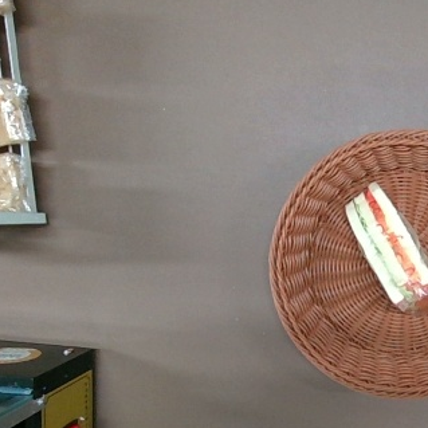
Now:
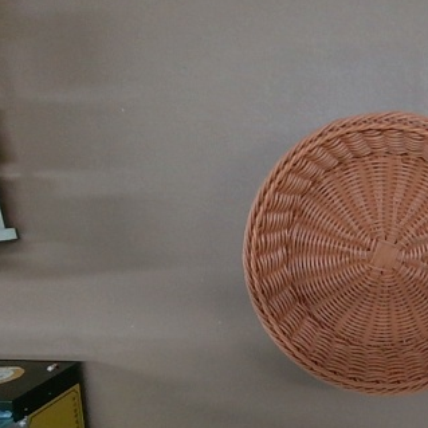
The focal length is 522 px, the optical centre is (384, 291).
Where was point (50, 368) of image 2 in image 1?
[66, 352]
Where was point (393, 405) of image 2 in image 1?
[398, 411]
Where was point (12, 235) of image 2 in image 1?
[42, 219]
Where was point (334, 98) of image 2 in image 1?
[366, 114]
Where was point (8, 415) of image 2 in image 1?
[28, 392]
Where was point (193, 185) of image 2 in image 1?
[225, 185]
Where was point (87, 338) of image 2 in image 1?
[104, 326]
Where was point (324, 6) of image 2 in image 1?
[364, 29]
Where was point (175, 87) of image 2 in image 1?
[216, 92]
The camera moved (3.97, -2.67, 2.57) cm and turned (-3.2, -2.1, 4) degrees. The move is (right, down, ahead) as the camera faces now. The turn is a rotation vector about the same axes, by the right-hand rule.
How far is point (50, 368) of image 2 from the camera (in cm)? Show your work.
Same point in image 1: (66, 352)
Lens distortion: small
Corrected for the turn = (66, 352) rotated by (3.2, 2.1, -4) degrees = (97, 342)
Shift in x = 97 − 50 = 47 px
Pixels from centre = 97 − 384 = -287 px
Depth = (focal length × move right − pixels from centre × move ahead) / shift = (522 × 3.97 − (-287) × 2.57) / 47 = (2072.34 − (-737.59)) / 47 = 2809.93 / 47 = 59.8 cm
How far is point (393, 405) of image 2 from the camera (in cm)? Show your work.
Same point in image 1: (398, 411)
Lens distortion: small
Corrected for the turn = (398, 411) rotated by (3.2, 2.1, -4) degrees = (424, 379)
Shift in x = 424 − 393 = 31 px
Pixels from centre = 424 − 384 = 40 px
Depth = (focal length × move right − pixels from centre × move ahead) / shift = (522 × 3.97 − 40 × 2.57) / 31 = (2072.34 − 102.8) / 31 = 1969.54 / 31 = 63.5 cm
